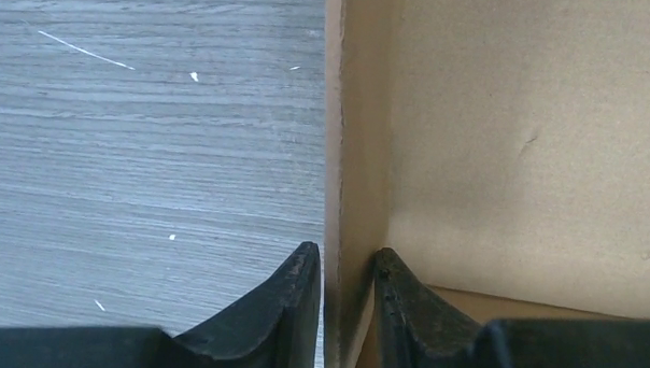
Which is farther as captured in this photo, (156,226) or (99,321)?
(99,321)

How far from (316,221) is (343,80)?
79 millimetres

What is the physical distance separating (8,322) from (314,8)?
0.248 metres

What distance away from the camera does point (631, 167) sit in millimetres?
134

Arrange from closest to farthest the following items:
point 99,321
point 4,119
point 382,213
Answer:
point 382,213 → point 4,119 → point 99,321

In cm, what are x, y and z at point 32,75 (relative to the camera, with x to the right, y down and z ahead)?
(-10.9, -4.0, 18.2)

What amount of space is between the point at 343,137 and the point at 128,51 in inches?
3.78

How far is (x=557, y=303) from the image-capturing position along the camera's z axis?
6.27 inches

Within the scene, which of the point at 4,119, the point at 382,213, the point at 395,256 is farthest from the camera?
the point at 4,119

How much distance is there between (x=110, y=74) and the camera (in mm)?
173

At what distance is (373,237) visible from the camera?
0.147 metres

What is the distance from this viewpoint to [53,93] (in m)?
0.183

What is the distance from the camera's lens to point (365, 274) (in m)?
0.142

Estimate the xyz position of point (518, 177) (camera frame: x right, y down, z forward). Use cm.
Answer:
(6.2, -0.2, 14.5)

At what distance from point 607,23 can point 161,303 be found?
0.688 ft

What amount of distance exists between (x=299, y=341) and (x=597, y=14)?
0.113m

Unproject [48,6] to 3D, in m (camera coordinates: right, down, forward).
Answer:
(-0.095, -0.061, 0.167)

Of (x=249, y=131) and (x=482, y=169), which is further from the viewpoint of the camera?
(x=249, y=131)

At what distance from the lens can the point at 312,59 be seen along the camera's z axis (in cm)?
15.0

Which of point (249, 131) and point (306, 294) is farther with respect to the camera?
point (249, 131)

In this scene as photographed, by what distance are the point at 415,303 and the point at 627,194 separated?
90 mm

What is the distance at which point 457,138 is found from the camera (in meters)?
0.145

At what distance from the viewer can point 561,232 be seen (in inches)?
5.84
